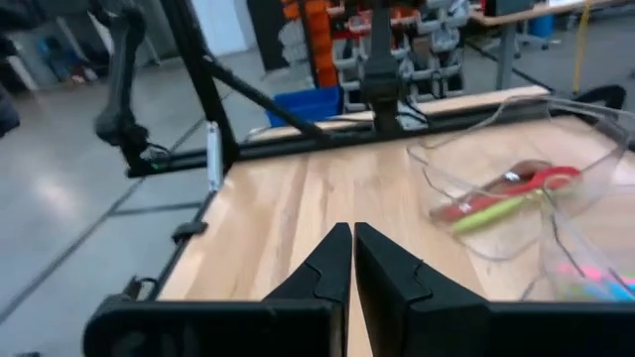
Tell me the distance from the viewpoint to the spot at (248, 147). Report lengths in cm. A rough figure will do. 77 cm
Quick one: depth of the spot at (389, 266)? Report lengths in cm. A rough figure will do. 7 cm
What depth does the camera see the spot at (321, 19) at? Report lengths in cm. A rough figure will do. 248 cm
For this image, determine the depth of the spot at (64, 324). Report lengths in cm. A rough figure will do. 154 cm
